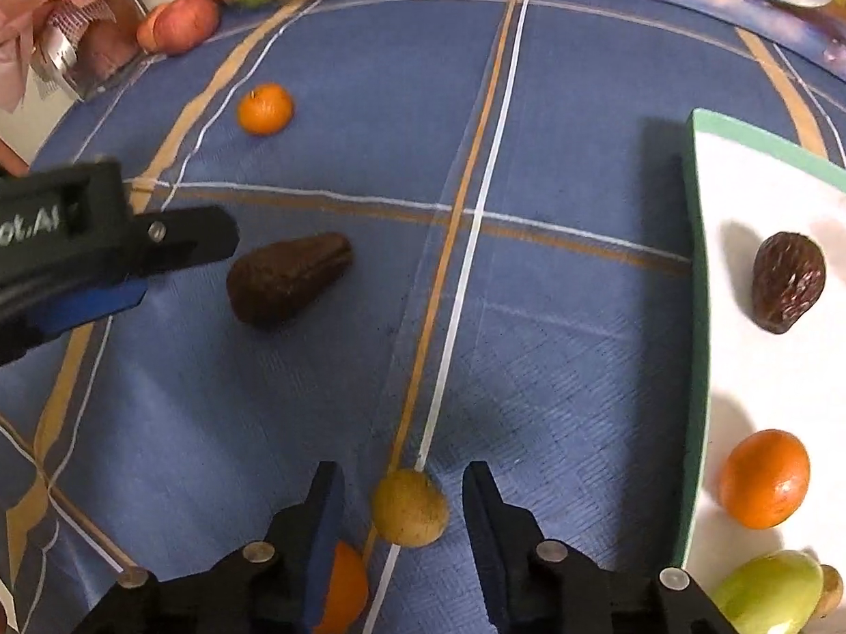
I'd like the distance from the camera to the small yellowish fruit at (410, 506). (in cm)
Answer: approx. 12.6 cm
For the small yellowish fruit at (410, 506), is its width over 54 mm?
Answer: no
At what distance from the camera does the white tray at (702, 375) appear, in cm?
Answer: approx. 11.1 cm
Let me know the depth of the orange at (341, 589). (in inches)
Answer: approx. 4.7 in
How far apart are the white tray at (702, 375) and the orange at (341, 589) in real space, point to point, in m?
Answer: approx. 0.136 m
